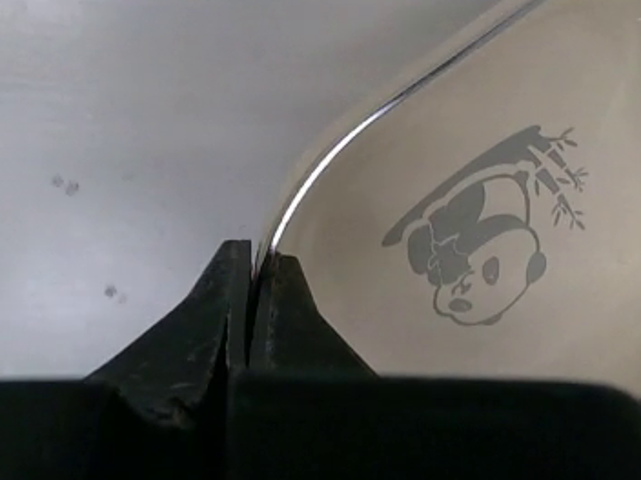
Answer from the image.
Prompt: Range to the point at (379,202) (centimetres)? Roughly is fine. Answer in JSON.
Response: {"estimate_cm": 17}

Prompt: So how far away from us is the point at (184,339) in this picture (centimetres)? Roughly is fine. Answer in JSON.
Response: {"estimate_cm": 9}

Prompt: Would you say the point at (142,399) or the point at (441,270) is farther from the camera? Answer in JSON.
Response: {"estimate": "point at (441,270)"}

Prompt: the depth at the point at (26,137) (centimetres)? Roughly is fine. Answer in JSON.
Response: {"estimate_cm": 22}

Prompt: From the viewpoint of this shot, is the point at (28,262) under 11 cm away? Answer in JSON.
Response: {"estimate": false}

